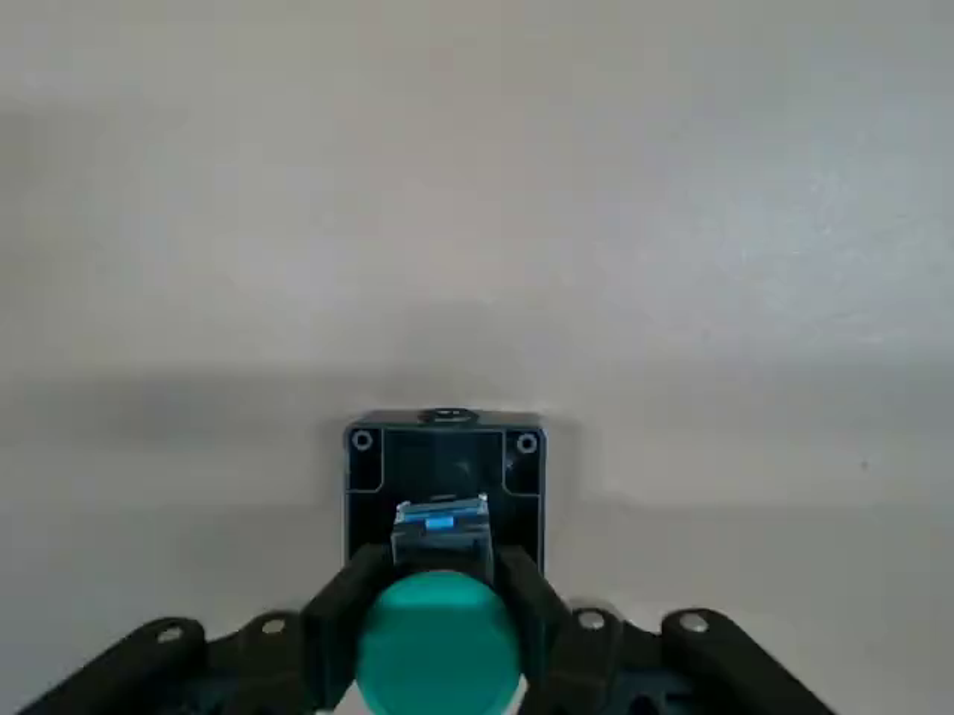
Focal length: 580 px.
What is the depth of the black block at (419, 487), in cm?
20.6
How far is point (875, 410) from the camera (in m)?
0.225
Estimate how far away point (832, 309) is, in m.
0.224
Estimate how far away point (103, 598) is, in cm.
25.1
